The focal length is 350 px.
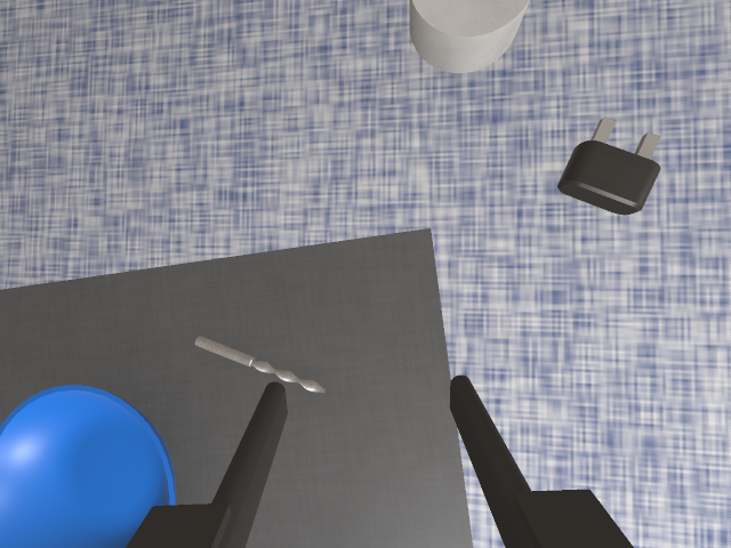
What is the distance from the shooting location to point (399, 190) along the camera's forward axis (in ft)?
0.656

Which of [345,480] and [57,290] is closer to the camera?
[345,480]

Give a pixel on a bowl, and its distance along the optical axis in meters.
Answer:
(79, 470), 0.217 meters

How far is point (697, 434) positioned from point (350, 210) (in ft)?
0.704

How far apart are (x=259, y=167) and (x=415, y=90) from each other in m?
0.102

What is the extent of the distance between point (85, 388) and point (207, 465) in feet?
0.266

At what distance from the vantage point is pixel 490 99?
195mm

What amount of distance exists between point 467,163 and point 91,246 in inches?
9.47

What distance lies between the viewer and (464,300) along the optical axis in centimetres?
19.3

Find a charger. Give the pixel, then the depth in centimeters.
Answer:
[611,172], 16.8 centimeters

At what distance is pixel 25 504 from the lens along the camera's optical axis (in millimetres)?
208

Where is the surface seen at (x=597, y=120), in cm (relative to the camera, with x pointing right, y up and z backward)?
(12.5, 8.2, -18.7)

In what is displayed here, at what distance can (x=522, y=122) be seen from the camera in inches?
7.56

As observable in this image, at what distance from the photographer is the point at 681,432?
0.581ft

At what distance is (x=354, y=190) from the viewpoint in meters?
0.203

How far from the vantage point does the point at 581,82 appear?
0.188 metres

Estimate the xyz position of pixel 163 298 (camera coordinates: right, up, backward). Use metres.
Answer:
(-0.126, -0.015, -0.217)

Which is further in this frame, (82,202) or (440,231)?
(82,202)

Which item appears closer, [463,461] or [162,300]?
[463,461]
